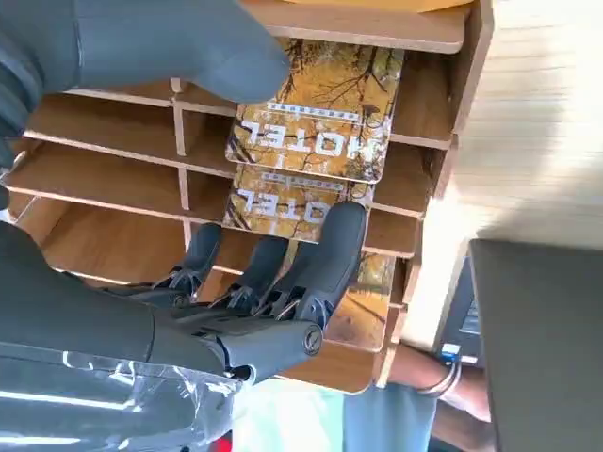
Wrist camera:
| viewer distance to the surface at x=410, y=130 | 14.1 centimetres |
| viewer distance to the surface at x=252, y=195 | 15.3 centimetres |
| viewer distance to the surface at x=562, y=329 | 22.4 centimetres |
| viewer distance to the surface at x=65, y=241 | 22.9 centimetres |
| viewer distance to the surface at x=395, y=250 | 16.6 centimetres |
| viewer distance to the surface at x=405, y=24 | 12.4 centimetres |
